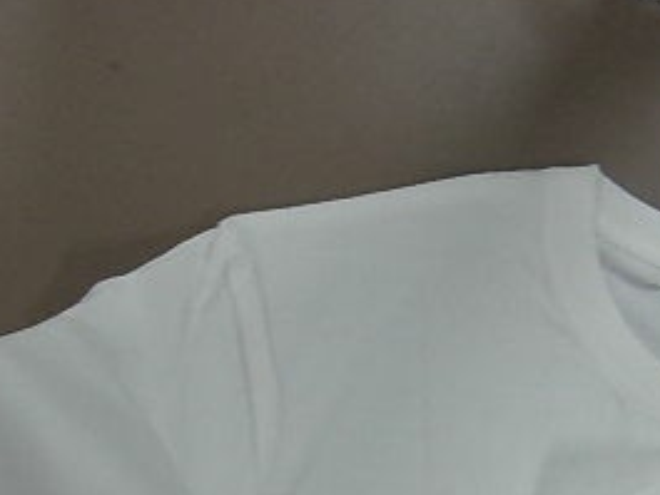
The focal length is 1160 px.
Give the depth of the point at <419, 396> relative to the camera. Answer: Around 50 cm
How far is it from the point at <658, 466> over to the point at <544, 491>? Answer: Around 6 cm
How far back from the lens is the point at <230, 468>? Answer: Around 47 cm
What's the distance to the point at <210, 103> from the camera position? Answer: Around 52 cm
How far is it from the point at <419, 396> over to the point at <230, 468>? Answer: Around 9 cm
Report the depth value at the point at <658, 466>. Answer: Around 53 cm
